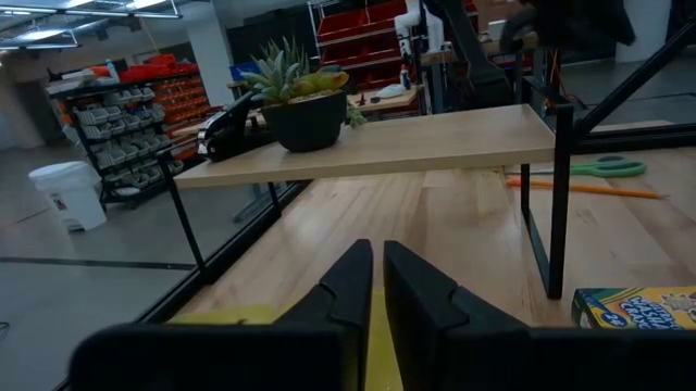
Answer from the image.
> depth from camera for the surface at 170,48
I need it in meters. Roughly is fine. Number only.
3.91
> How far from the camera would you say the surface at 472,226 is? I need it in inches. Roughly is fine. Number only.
19
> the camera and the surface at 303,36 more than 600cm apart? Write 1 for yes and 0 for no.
0
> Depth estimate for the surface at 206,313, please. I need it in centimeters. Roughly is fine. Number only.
39
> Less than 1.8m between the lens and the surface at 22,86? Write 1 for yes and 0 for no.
0
